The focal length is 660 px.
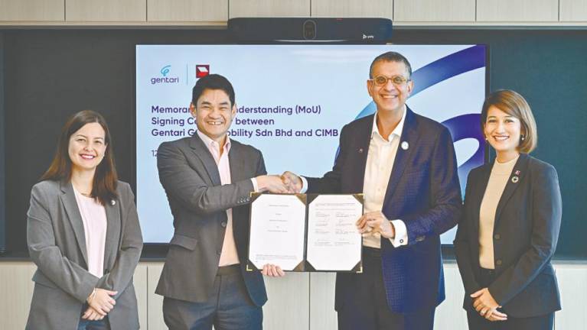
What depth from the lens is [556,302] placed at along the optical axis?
2.72m

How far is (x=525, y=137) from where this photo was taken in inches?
111

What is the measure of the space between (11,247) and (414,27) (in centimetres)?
340

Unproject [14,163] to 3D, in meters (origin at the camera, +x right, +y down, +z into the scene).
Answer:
(-2.11, -0.01, 5.02)

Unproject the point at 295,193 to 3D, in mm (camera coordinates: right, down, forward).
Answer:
(10, 130, 3004)

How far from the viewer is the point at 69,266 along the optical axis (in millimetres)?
2707

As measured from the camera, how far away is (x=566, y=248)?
4941 millimetres

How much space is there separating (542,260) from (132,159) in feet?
9.83

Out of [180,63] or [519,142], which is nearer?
[519,142]

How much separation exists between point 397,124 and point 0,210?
3.24 metres

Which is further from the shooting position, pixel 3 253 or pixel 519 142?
pixel 3 253

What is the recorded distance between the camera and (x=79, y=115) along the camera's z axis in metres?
2.85

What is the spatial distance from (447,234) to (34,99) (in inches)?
127

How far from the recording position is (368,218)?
2.80m

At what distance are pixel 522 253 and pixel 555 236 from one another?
0.15m

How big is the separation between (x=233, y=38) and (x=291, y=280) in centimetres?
174

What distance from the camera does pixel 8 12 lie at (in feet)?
15.3

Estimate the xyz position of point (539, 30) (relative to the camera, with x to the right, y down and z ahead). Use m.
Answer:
(1.81, -0.99, 4.87)

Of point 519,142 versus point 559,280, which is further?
point 559,280

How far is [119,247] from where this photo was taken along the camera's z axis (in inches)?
114

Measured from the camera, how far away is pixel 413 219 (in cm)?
278
